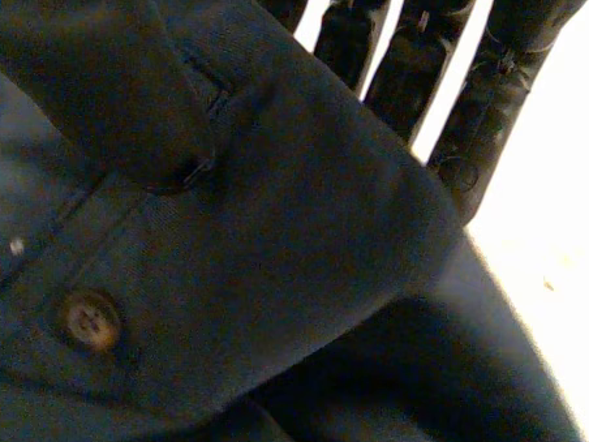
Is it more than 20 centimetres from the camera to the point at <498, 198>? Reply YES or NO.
YES
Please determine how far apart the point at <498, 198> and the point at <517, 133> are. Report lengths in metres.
Approximately 0.061 metres
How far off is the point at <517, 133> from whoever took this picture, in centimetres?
Approximately 46.3 centimetres
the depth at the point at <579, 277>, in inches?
Approximately 18.2 inches
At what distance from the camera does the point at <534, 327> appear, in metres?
Approximately 0.472 metres
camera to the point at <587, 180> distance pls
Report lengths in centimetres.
Approximately 45.4 centimetres
